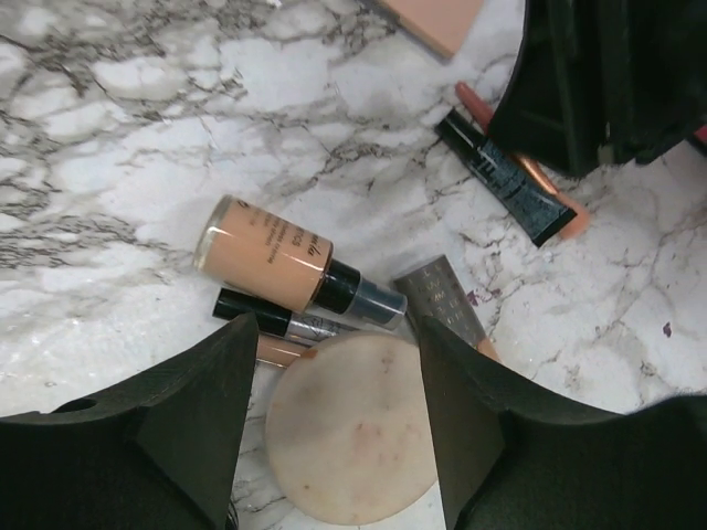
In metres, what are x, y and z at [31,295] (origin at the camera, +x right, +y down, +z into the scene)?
(-0.138, 0.011, 0.181)

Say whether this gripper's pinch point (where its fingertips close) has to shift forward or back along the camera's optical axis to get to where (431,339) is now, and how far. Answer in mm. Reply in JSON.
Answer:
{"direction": "back", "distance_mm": 26}

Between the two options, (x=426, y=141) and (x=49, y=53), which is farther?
(x=426, y=141)

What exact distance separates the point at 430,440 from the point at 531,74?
0.177m

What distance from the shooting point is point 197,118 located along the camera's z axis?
0.212m

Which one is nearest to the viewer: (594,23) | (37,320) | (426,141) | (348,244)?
(594,23)

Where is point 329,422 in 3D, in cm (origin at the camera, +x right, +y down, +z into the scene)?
(-1.2, 6.7, 19.1)

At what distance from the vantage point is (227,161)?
0.702 feet

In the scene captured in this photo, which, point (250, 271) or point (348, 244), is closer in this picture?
point (250, 271)

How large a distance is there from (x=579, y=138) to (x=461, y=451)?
0.147 metres

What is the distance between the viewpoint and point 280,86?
0.747ft

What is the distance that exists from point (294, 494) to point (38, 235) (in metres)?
0.158

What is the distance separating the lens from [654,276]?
29.3 cm

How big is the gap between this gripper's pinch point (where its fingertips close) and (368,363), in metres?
0.051

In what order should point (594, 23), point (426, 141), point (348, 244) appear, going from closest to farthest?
point (594, 23) < point (348, 244) < point (426, 141)

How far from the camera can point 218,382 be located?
0.351ft

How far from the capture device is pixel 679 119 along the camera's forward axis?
0.166 meters

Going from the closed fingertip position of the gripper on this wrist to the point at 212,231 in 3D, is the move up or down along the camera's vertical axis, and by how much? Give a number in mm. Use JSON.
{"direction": "up", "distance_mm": 35}

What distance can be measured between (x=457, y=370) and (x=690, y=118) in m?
0.156

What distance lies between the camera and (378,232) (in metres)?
0.234

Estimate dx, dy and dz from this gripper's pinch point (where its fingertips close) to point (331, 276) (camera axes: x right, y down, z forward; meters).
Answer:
(-0.004, -0.016, 0.042)

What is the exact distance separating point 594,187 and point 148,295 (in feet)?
0.910

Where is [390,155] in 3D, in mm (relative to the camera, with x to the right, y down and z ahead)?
(19, -65, 243)

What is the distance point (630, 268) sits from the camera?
28.7 cm

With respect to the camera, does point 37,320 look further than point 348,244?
No

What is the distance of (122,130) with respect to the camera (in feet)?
0.659

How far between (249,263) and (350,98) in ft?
0.387
